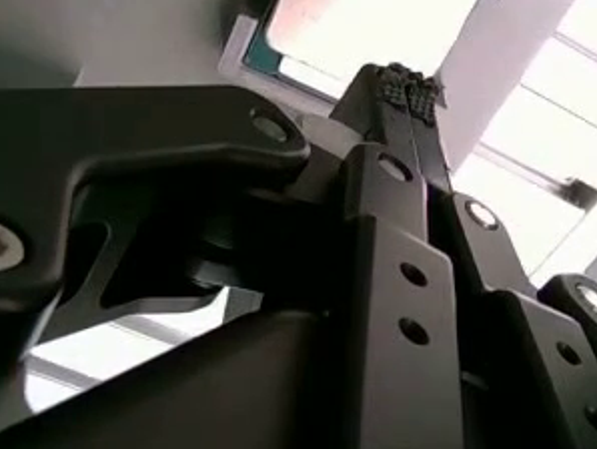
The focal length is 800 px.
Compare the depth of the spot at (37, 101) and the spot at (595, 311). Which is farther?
spot at (595, 311)
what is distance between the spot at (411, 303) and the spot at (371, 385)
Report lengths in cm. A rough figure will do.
2
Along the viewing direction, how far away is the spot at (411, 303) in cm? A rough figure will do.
9
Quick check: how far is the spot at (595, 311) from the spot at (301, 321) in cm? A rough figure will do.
5
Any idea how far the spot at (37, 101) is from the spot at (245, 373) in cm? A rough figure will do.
4
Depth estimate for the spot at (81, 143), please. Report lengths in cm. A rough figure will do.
10
